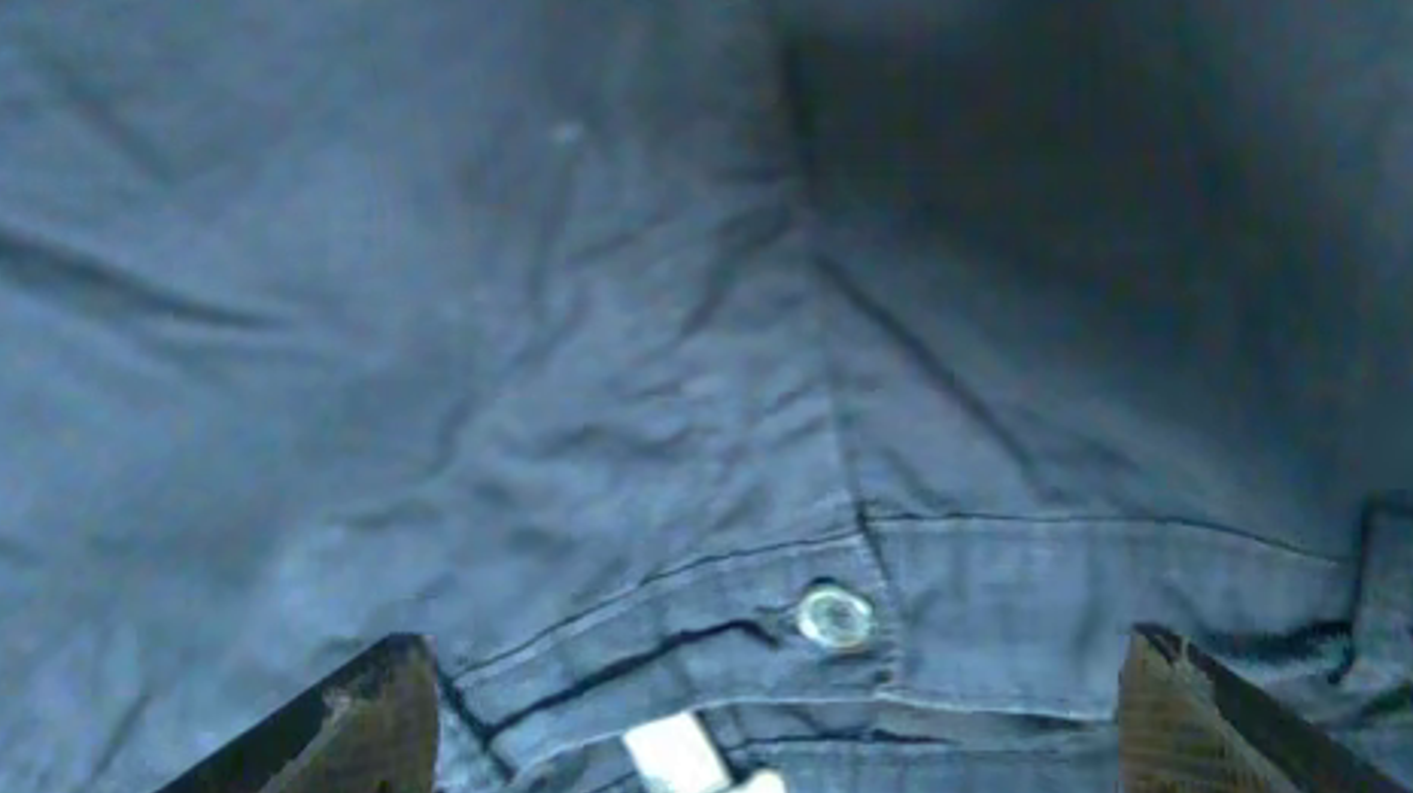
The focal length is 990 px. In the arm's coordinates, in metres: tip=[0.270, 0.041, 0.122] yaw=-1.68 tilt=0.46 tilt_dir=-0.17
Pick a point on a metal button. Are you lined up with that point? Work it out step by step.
Metal button: at (840, 615)
Spot straight below the gripper: (753, 520)
Gap right in the picture ≈ 0.021 m
Gap up in the picture ≈ -0.022 m
Picture right, in the arm's axes = (cos(yaw), sin(yaw)) = (cos(-1.68), sin(-1.68)) = (-0.109, -0.994)
Picture up, in the arm's axes = (-sin(yaw), cos(yaw)) = (0.994, -0.109)
Move = gap right × picture right + gap up × picture up = 0.021 × (-0.109, -0.994) + (-0.022) × (0.994, -0.109) = (-0.024, -0.018) m
New position = tip + move = (0.270, 0.041) + (-0.024, -0.018) = (0.246, 0.023) m
Length of the move = √((-0.024)² + (-0.018)²) = 0.030 m
Lined up (within 0.02 m)? 0.030 ≥ 0.02, so no
